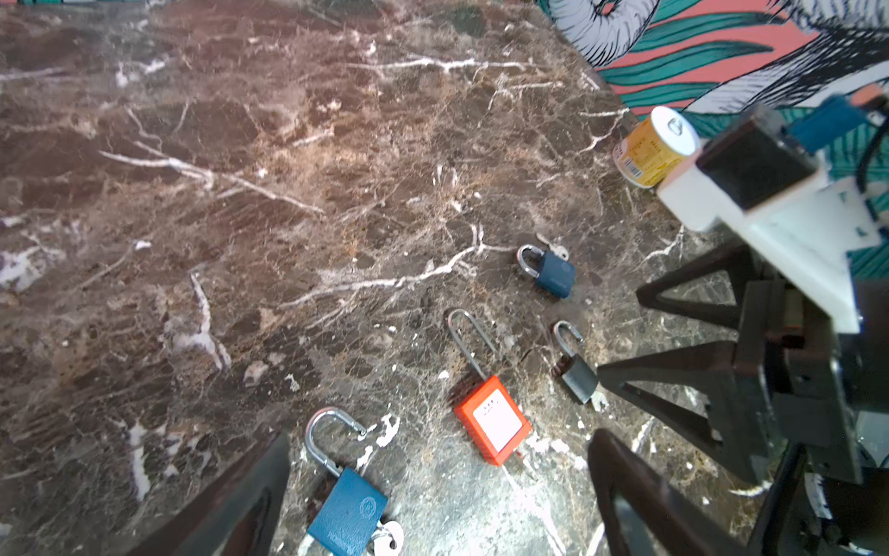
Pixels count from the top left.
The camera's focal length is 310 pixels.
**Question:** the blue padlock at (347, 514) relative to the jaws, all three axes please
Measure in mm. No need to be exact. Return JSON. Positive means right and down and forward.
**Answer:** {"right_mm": -52, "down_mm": 123, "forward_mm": 46}

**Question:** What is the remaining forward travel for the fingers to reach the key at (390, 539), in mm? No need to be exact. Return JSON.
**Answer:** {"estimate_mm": 44}

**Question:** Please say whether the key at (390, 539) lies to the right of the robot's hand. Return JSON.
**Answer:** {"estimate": false}

